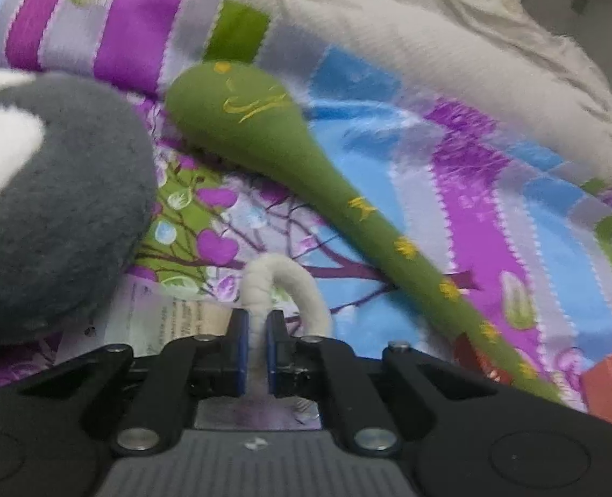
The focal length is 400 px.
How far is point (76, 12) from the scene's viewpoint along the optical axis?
281 mm

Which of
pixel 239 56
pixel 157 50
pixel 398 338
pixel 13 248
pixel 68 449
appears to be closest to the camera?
pixel 68 449

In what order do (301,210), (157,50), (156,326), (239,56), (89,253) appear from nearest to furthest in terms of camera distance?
1. (89,253)
2. (156,326)
3. (301,210)
4. (157,50)
5. (239,56)

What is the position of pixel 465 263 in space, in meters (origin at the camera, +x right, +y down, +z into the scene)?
(0.127, 0.013, 0.304)

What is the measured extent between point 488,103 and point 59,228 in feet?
1.359

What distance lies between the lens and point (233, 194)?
0.882 feet

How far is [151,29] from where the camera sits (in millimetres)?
302

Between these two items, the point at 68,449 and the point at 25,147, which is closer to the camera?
the point at 68,449

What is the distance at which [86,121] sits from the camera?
0.489 feet

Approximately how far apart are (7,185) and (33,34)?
287mm

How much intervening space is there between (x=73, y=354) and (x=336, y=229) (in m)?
0.182

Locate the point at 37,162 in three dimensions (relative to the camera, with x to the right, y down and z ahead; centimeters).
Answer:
(-10.1, -3.2, 12.6)

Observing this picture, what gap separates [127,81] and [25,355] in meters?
0.261

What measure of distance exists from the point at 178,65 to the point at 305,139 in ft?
0.475

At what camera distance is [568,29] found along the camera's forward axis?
1.539 m

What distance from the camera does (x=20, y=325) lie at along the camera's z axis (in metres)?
0.124

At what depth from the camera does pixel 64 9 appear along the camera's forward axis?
0.279 metres

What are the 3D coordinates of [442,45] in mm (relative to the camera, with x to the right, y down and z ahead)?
(157, -219, 386)

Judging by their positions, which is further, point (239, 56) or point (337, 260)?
point (239, 56)

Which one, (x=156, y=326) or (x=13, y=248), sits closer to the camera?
(x=13, y=248)

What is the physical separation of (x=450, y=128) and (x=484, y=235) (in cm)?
11.3

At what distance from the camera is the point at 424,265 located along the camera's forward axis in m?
0.251

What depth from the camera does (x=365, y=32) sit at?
36.0cm
